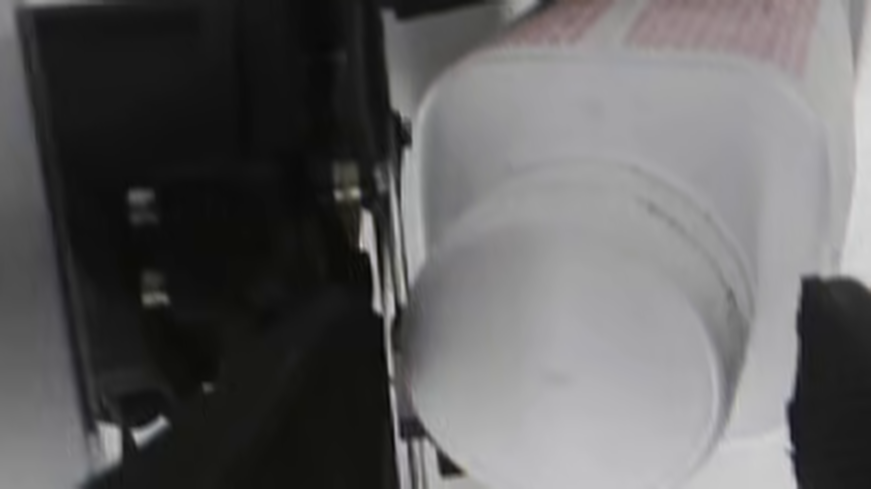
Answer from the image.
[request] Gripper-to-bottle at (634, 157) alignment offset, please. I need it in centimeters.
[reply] 0.6 to the right; 2.2 up
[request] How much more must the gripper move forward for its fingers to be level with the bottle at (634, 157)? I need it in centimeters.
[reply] 0.6
